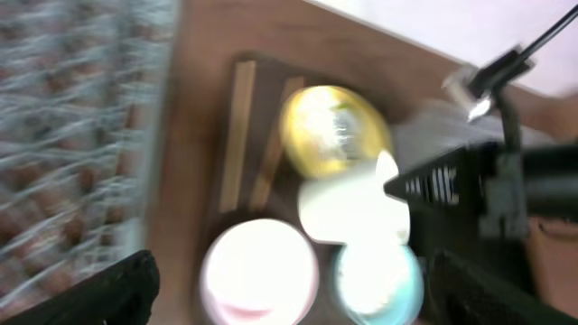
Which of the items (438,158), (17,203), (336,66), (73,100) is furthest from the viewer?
(336,66)

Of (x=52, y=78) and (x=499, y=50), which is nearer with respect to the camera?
(x=52, y=78)

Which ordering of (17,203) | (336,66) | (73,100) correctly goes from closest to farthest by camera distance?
(17,203), (73,100), (336,66)

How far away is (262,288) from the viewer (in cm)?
35.0

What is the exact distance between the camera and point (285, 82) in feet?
1.577

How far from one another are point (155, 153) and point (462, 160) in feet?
1.089

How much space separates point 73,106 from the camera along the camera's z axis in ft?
1.083

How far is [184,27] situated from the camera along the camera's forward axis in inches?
17.56

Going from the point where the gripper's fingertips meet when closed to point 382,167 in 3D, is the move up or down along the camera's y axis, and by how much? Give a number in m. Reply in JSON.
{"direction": "up", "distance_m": 0.029}

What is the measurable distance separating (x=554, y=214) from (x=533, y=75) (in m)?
0.812

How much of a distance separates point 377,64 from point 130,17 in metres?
0.448

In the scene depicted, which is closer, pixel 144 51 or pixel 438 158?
pixel 438 158

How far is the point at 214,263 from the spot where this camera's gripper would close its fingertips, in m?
0.251

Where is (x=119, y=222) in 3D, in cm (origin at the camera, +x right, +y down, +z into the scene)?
(-18.5, 6.4, 31.4)

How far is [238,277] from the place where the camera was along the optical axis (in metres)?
0.344

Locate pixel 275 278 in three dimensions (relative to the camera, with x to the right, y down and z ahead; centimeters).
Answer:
(-1.9, 14.0, 35.6)

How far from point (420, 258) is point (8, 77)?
1.878 ft

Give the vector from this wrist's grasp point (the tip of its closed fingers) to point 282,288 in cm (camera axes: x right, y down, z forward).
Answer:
(-1.0, 11.6, 25.4)

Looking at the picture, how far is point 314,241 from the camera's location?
405 millimetres

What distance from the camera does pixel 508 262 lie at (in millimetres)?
550

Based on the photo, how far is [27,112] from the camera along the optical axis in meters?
0.310

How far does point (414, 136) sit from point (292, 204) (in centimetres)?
28.2

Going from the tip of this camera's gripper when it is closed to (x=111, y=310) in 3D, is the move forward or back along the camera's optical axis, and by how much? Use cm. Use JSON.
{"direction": "back", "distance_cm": 2.4}

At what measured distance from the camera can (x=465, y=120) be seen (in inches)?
20.81

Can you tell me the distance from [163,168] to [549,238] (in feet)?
2.577

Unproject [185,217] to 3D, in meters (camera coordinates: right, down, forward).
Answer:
(-0.127, 0.065, 0.352)

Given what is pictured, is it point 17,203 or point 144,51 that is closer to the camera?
point 17,203
